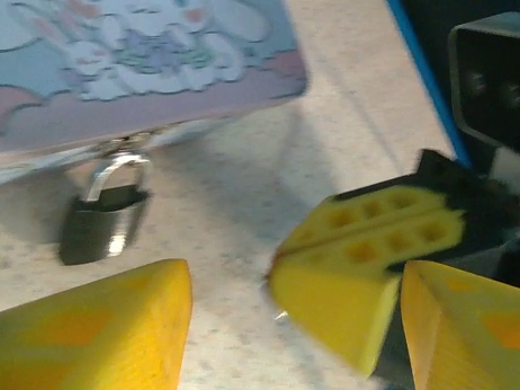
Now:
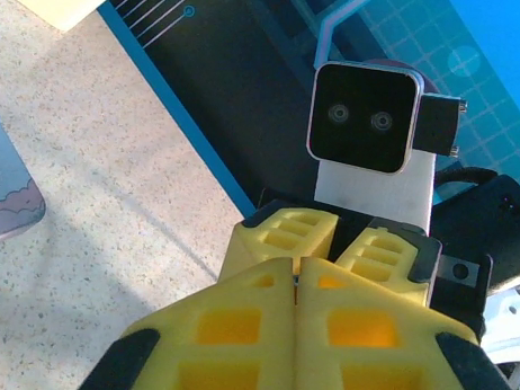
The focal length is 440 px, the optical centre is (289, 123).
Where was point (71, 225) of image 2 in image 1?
[299, 113]
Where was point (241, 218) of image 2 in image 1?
[449, 148]
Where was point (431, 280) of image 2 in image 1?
moved
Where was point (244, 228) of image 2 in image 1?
moved
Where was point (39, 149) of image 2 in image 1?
hidden
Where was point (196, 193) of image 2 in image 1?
[410, 109]
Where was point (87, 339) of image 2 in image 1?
hidden
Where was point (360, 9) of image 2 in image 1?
out of view
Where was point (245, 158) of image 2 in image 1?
hidden
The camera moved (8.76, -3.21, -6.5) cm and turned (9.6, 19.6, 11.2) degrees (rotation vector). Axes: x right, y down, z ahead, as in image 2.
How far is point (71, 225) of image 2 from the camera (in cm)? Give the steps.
Match in image 1: (299, 113)
Lens distortion: small
With the camera's turn undone = (299, 113) rotated by (-9.6, -19.6, -11.2) degrees = (149, 203)
Parallax in x = 149 − 71 = 78 px
Pixels from centre = 149 − 289 = -140 px
Depth = (focal length × move right − pixels from centre × move ahead) / parallax = (440 × 8.76 − (-140) × (-6.5)) / 78 = (3854.4 − 910) / 78 = 2944.4 / 78 = 37.7 cm
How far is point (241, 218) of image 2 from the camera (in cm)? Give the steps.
Match in image 1: (449, 148)
Lens distortion: small
With the camera's turn undone = (449, 148) rotated by (-9.6, -19.6, -11.2) degrees = (303, 204)
Parallax in x = 303 − 241 = 62 px
Pixels from centre = 303 − 289 = 14 px
Depth = (focal length × move right − pixels from centre × move ahead) / parallax = (440 × 8.76 − 14 × (-6.5)) / 62 = (3854.4 − (-91)) / 62 = 3945.4 / 62 = 63.6 cm
